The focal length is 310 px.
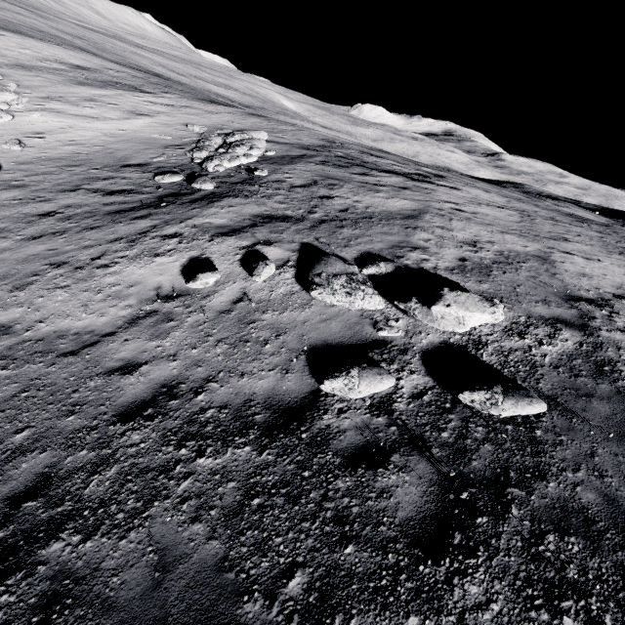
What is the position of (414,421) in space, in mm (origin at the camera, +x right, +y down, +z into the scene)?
(1454, 1552, 4453)

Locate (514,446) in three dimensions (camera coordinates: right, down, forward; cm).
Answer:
(265, 177, 411)

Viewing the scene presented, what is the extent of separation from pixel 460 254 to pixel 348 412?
6298 millimetres

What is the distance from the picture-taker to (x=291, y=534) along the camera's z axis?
334 centimetres

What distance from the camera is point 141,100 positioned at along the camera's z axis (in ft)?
69.5

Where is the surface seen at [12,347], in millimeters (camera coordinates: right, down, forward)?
(-5709, 659, 5941)

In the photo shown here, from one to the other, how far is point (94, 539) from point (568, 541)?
16.4 ft

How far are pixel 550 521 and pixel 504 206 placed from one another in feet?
58.6

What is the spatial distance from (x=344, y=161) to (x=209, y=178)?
7288 millimetres

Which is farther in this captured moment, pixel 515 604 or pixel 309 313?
pixel 309 313

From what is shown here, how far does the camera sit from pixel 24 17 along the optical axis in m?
54.3

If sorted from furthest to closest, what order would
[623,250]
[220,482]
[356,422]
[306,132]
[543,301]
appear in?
[306,132] → [623,250] → [543,301] → [356,422] → [220,482]

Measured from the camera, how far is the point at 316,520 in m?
3.43

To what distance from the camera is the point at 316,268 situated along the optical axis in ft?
22.6

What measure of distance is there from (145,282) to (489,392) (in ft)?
23.5

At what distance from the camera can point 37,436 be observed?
14.5 feet

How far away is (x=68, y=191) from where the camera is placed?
11227 millimetres

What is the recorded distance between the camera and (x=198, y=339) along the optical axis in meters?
5.83

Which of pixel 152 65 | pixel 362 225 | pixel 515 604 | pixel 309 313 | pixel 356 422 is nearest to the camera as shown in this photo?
pixel 515 604

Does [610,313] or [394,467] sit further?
[610,313]

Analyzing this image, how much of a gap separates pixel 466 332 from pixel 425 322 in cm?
90

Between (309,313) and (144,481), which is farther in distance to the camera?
(309,313)

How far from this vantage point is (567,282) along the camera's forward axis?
26.9 feet
